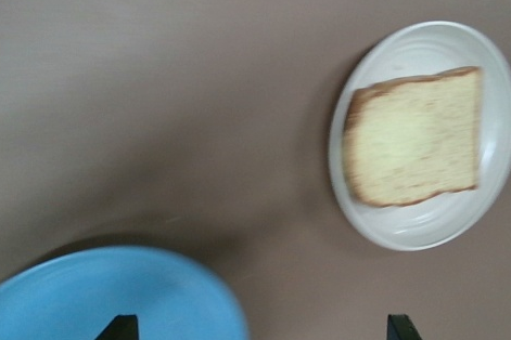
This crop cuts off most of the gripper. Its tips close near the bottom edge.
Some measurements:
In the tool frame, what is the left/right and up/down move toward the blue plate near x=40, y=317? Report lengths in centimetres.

left by 16, down by 5

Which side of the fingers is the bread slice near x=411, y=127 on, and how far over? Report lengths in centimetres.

right by 12

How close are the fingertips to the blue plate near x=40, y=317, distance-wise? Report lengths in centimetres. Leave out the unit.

21

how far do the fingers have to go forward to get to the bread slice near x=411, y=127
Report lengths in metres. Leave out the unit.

0.21

